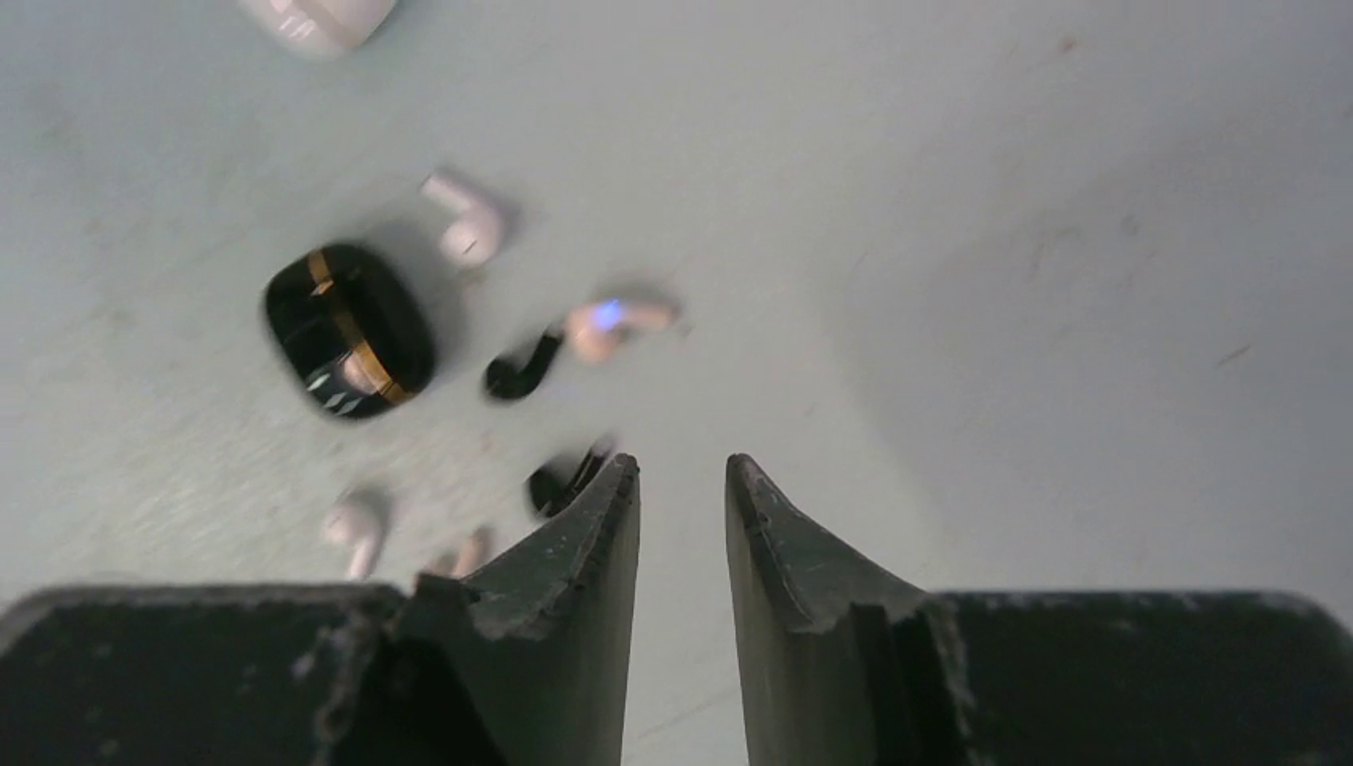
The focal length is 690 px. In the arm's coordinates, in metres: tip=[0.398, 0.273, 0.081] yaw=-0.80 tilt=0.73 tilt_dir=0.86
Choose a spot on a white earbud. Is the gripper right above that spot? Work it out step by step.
White earbud: at (471, 240)
Where the gripper would land: (698, 403)
Gap right in the picture ≈ -0.067 m
Gap up in the picture ≈ 0.052 m
Picture right, in the arm's axes = (cos(yaw), sin(yaw)) = (cos(-0.80), sin(-0.80)) = (0.697, -0.717)
Picture up, in the arm's axes = (-sin(yaw), cos(yaw)) = (0.717, 0.697)
Move = gap right · picture right + gap up · picture up = -0.067 · (0.697, -0.717) + 0.052 · (0.717, 0.697) = (-0.009, 0.084) m
Goal = tip + move = (0.398, 0.273) + (-0.009, 0.084) = (0.389, 0.357) m
Length of the move = √((-0.009)² + 0.084²) = 0.084 m
Lined up (within 0.02 m)? 0.084 ≥ 0.02, so no
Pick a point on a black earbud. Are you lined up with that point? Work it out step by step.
Black earbud: at (509, 383)
Where the gripper would land: (698, 403)
Gap right in the picture ≈ -0.058 m
Gap up in the picture ≈ 0.008 m
Picture right, in the arm's axes = (cos(yaw), sin(yaw)) = (cos(-0.80), sin(-0.80)) = (0.697, -0.717)
Picture up, in the arm's axes = (-sin(yaw), cos(yaw)) = (0.717, 0.697)
Move = gap right · picture right + gap up · picture up = -0.058 · (0.697, -0.717) + 0.008 · (0.717, 0.697) = (-0.035, 0.047) m
Goal = tip + move = (0.398, 0.273) + (-0.035, 0.047) = (0.363, 0.320) m
Length of the move = √((-0.035)² + 0.047²) = 0.059 m
Lined up (within 0.02 m)? 0.059 ≥ 0.02, so no
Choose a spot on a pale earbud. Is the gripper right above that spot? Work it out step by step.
Pale earbud: at (599, 323)
Where the gripper would land: (698, 403)
Gap right in the picture ≈ -0.029 m
Gap up in the picture ≈ 0.027 m
Picture right, in the arm's axes = (cos(yaw), sin(yaw)) = (cos(-0.80), sin(-0.80)) = (0.697, -0.717)
Picture up, in the arm's axes = (-sin(yaw), cos(yaw)) = (0.717, 0.697)
Move = gap right · picture right + gap up · picture up = -0.029 · (0.697, -0.717) + 0.027 · (0.717, 0.697) = (-0.001, 0.040) m
Goal = tip + move = (0.398, 0.273) + (-0.001, 0.040) = (0.397, 0.313) m
Length of the move = √((-0.001)² + 0.040²) = 0.040 m
Lined up (within 0.02 m)? 0.040 ≥ 0.02, so no
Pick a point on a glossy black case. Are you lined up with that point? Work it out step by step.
Glossy black case: at (340, 310)
Where the gripper would land: (698, 403)
Gap right in the picture ≈ -0.103 m
Gap up in the picture ≈ 0.032 m
Picture right, in the arm's axes = (cos(yaw), sin(yaw)) = (cos(-0.80), sin(-0.80)) = (0.697, -0.717)
Picture up, in the arm's axes = (-sin(yaw), cos(yaw)) = (0.717, 0.697)
Move = gap right · picture right + gap up · picture up = -0.103 · (0.697, -0.717) + 0.032 · (0.717, 0.697) = (-0.049, 0.096) m
Goal = tip + move = (0.398, 0.273) + (-0.049, 0.096) = (0.349, 0.369) m
Length of the move = √((-0.049)² + 0.096²) = 0.108 m
Lined up (within 0.02 m)? 0.108 ≥ 0.02, so no
